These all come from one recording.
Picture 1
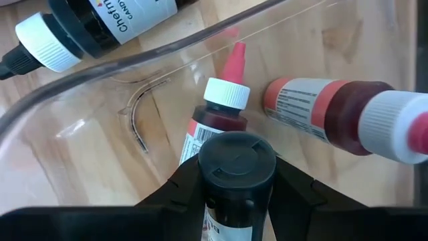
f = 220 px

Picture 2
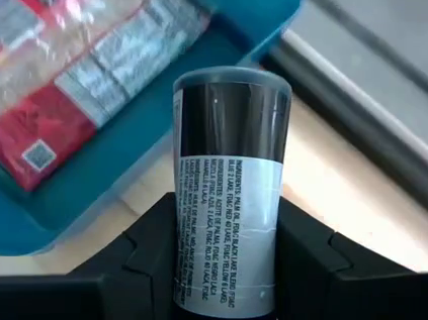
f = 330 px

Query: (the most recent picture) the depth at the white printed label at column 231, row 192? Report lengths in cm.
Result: 7.8 centimeters
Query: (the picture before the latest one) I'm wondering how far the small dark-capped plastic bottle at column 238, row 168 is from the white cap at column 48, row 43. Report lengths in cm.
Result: 10.4 centimeters
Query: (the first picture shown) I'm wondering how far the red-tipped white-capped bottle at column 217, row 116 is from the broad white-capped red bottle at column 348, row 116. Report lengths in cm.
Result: 6.5 centimeters
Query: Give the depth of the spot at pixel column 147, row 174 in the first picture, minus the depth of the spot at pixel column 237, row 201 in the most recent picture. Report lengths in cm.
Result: 7.9 centimeters
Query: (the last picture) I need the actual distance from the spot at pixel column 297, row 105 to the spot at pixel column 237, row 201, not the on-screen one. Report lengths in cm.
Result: 15.3 centimeters
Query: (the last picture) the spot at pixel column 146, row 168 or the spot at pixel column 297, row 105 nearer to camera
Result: The spot at pixel column 146, row 168
